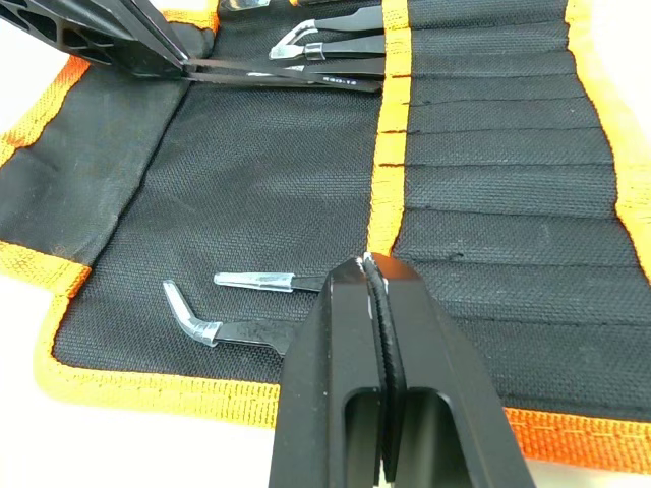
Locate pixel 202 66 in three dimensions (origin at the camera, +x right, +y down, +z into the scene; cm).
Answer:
(-5.0, -7.2, 16.5)

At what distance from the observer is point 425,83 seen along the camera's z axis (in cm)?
14.4

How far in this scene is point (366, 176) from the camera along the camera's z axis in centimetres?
12.4

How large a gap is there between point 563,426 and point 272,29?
0.574 ft

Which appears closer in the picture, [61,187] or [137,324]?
[137,324]

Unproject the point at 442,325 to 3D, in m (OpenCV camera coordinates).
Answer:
(0.020, 0.015, 0.068)

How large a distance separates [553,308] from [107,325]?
117mm

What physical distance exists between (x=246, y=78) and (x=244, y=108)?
1.3 centimetres

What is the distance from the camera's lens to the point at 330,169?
0.423ft

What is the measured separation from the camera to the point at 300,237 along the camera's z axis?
4.63 inches

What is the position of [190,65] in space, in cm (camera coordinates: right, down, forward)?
(-5.5, -7.2, 16.4)

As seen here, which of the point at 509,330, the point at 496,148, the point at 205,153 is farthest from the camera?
the point at 205,153

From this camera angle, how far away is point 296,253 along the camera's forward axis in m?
0.12

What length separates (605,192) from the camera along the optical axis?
10.7cm

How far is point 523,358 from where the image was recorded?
9.0 centimetres

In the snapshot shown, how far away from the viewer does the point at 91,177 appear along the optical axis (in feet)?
0.48

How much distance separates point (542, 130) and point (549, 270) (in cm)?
4.8

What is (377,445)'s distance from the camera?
6.1 centimetres

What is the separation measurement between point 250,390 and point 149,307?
1.58 inches

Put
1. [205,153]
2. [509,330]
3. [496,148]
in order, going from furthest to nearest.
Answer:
[205,153]
[496,148]
[509,330]

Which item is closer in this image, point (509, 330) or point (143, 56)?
point (509, 330)
